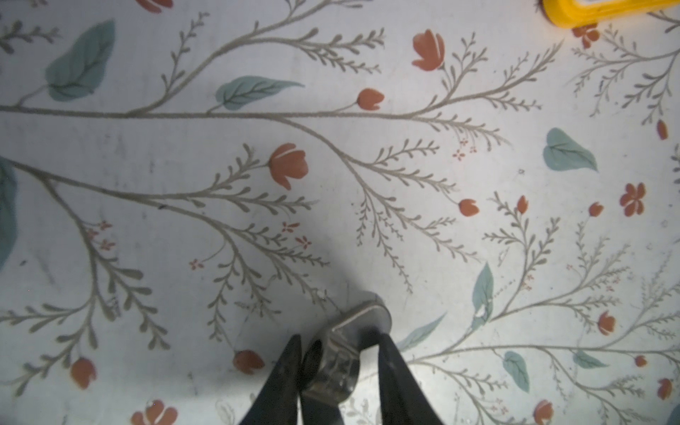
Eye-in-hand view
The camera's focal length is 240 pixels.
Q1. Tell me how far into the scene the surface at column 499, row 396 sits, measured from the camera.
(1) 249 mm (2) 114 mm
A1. 2

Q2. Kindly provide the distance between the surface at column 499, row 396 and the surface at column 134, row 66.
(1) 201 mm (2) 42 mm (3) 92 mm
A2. 1

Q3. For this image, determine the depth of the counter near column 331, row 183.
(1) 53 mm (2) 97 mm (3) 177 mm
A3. 2

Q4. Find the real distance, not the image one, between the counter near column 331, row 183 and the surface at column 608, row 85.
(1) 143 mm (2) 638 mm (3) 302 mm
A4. 1

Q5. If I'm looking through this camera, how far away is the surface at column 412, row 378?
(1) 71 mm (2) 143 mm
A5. 1

